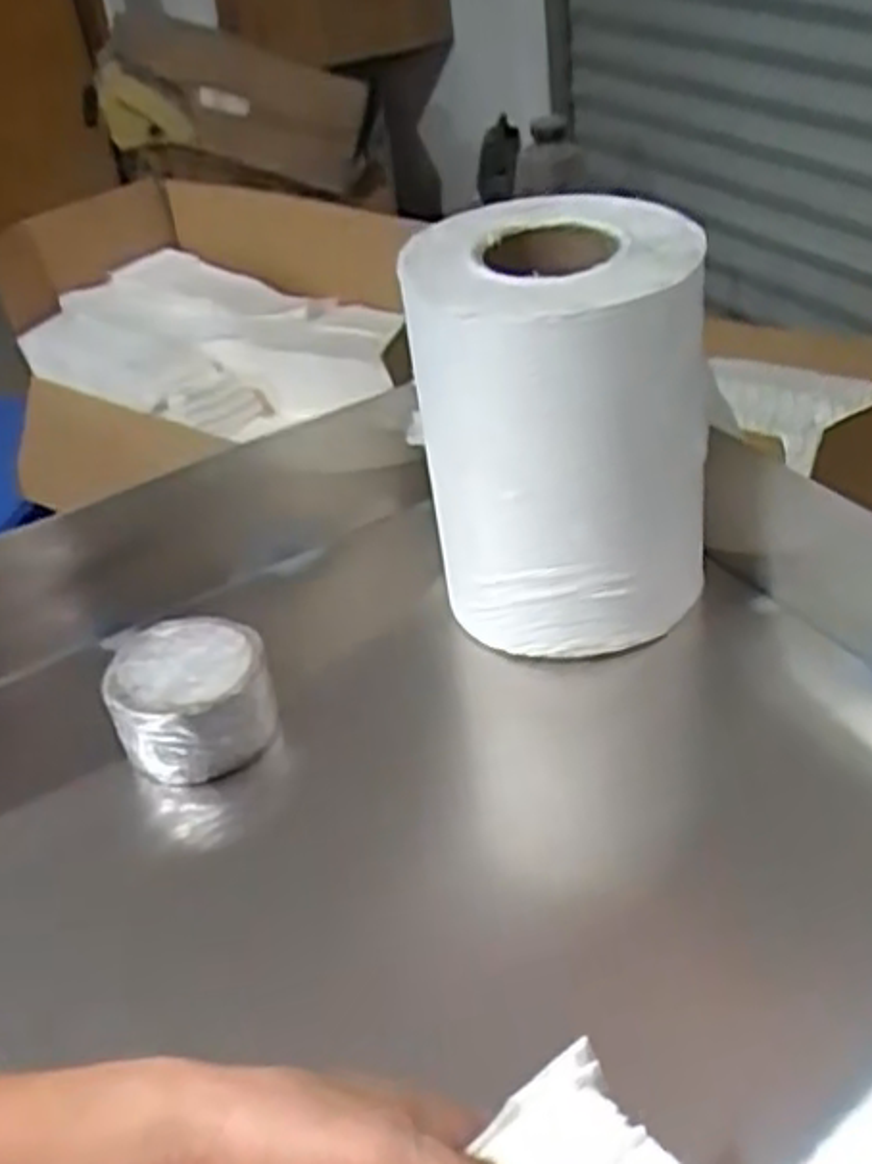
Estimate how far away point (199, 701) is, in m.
0.62
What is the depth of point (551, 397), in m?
0.62
